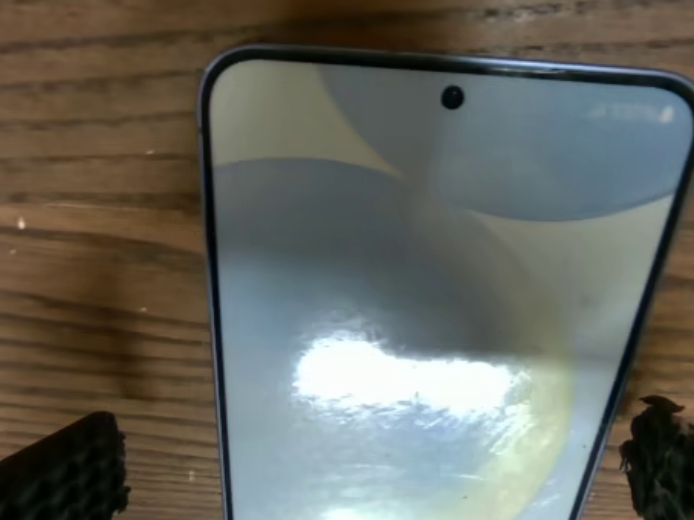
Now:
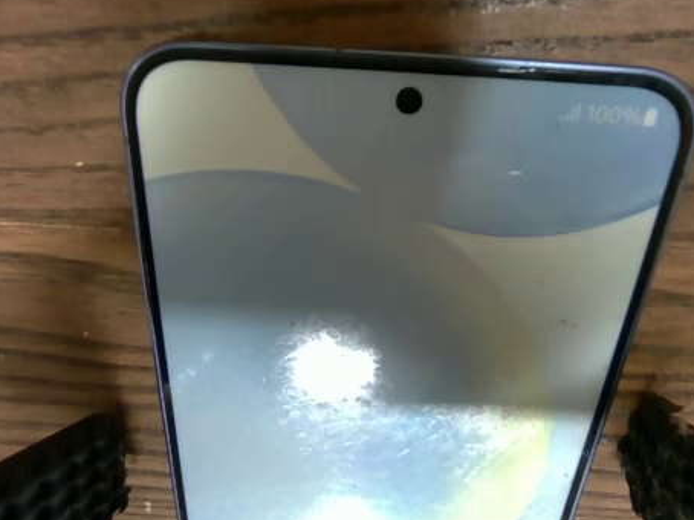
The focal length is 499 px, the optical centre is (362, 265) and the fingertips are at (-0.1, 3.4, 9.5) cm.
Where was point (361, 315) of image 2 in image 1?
[400, 292]
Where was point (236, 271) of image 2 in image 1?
[287, 251]
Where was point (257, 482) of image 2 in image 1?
[294, 450]
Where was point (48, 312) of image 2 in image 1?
[111, 289]
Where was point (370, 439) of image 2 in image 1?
[405, 409]
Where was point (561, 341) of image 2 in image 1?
[583, 320]
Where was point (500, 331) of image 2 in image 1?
[529, 309]
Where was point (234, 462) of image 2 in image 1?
[274, 431]
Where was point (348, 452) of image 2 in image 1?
[384, 421]
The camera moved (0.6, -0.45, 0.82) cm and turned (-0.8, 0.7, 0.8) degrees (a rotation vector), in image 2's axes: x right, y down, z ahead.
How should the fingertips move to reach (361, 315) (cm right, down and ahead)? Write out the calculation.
Match in image 1: (400, 292)
Lens distortion: small
Without the rotation = (400, 292) rotated by (0.8, -0.7, -0.8) degrees = (394, 285)
Disparity in x = 394 − 361 = 33 px
Pixels from centre = 394 − 362 = 32 px
Depth = (focal length × move right − pixels from centre × move ahead) ÷ disparity = (499 × 0.6 − 32 × 0.82) ÷ 33 = (299.4 − 26.24) ÷ 33 = 273.16 ÷ 33 = 8.3 cm
Right of the camera = (x − centre x) × depth ÷ focal length = (361 − 362) × 8.3 ÷ 499 = 0.0 cm
Down from the camera = (y − centre y) × depth ÷ focal length = (315 − 265) × 8.3 ÷ 499 = 0.8 cm
From the fingertips = (right, down, depth) − fingertips = (0.0, 0.8, 8.3) − (-0.1, 3.4, 9.5) = (0.1, -2.6, -1.2) cm
Between the fingers? no
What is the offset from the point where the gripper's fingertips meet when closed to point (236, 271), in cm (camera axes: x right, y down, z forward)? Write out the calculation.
Match in image 1: (287, 251)
Lens distortion: small
Without the rotation = (287, 251) rotated by (0.8, -0.7, -0.8) degrees = (280, 245)
Disparity in x = 280 − 236 = 44 px
Pixels from centre = 280 − 362 = -82 px
Depth = (focal length × move right − pixels from centre × move ahead) ÷ disparity = (499 × 0.6 − (-82) × 0.82) ÷ 44 = (299.4 − (-67.24)) ÷ 44 = 366.64 ÷ 44 = 8.3 cm
Right of the camera = (x − centre x) × depth ÷ focal length = (236 − 362) × 8.3 ÷ 499 = -2.1 cm
Down from the camera = (y − centre y) × depth ÷ focal length = (271 − 265) × 8.3 ÷ 499 = 0.1 cm
From the fingertips = (right, down, depth) − fingertips = (-2.1, 0.1, 8.3) − (-0.1, 3.4, 9.5) = (-2.0, -3.3, -1.2) cm
Between the fingers? no
